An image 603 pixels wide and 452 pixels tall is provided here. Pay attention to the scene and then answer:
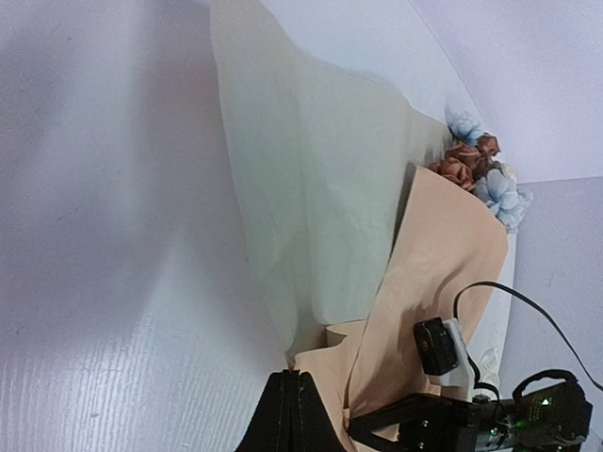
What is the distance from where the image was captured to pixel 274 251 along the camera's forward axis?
0.209m

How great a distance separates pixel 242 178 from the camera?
19.6 centimetres

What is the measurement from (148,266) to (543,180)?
1.057 m

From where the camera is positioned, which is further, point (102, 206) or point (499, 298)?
point (499, 298)

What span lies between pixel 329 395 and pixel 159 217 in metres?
0.192

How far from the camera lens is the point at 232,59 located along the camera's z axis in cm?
19.4

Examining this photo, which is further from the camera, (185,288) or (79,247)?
(185,288)

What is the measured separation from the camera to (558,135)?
1.908 feet

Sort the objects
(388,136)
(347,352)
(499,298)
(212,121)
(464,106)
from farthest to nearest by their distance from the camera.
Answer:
(499,298) → (464,106) → (388,136) → (347,352) → (212,121)

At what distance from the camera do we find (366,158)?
0.280m

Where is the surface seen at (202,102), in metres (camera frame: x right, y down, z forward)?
(-0.055, -0.071, 0.179)

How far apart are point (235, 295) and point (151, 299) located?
0.052 metres

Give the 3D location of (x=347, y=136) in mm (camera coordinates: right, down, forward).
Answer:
(46, -72, 265)

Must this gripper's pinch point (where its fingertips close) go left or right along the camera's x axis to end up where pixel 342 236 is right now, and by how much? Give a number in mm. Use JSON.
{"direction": "right", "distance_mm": 39}

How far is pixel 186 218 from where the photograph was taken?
0.560 ft

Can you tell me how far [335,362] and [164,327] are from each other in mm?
146

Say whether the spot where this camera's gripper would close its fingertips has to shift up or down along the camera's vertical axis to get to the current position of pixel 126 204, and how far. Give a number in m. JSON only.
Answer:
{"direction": "up", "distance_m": 0.060}

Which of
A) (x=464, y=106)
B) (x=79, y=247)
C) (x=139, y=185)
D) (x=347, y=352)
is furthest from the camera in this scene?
(x=464, y=106)

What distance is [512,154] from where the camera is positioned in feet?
2.399

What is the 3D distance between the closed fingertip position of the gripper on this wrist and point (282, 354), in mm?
123

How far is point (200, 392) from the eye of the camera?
0.548 feet

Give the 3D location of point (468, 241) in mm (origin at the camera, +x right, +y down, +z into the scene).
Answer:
(198, 24, 326)

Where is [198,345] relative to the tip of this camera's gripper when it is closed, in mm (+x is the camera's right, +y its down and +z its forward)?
(-55, 20, 76)

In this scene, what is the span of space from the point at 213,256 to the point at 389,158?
0.208m

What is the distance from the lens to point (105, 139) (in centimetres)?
14.2

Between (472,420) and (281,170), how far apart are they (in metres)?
0.259

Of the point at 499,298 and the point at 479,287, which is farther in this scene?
the point at 499,298
